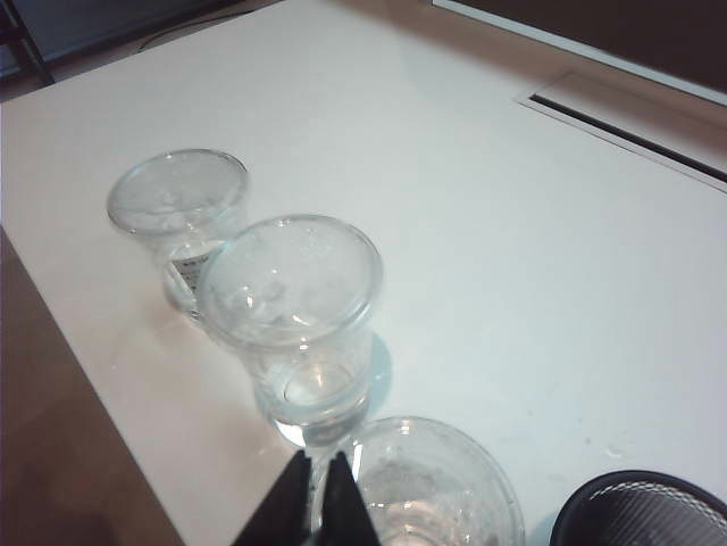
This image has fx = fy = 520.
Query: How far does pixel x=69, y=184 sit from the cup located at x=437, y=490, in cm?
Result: Around 54.4 centimetres.
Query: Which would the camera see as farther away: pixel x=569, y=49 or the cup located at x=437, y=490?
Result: Pixel x=569, y=49.
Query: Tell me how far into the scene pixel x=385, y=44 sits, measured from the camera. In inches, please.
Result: Pixel x=385, y=44 sits about 30.5 inches away.
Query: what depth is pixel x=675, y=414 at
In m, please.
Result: The camera is 0.352 metres from pixel x=675, y=414.
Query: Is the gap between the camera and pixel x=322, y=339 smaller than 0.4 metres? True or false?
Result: true
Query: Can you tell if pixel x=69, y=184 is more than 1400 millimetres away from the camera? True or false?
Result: false
